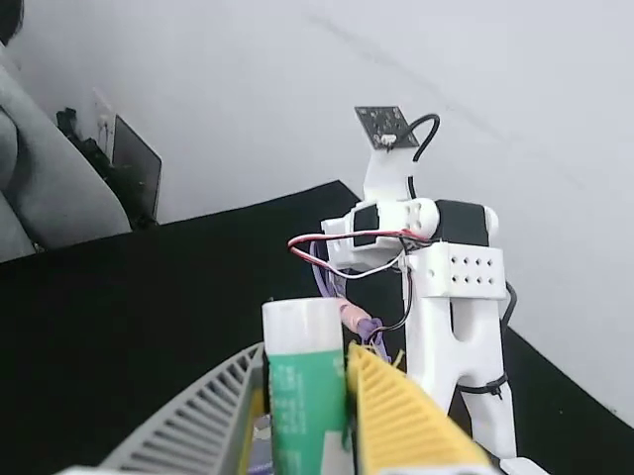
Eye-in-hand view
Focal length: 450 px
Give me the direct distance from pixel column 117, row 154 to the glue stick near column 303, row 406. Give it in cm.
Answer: About 145 cm.
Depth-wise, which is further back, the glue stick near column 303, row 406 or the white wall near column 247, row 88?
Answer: I think the white wall.
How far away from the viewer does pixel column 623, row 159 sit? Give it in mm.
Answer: The depth is 476 mm.
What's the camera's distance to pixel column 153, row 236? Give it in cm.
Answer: Pixel column 153, row 236 sits about 57 cm away.
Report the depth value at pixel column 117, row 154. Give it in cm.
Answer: Around 141 cm.
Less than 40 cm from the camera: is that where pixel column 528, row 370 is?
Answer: No.
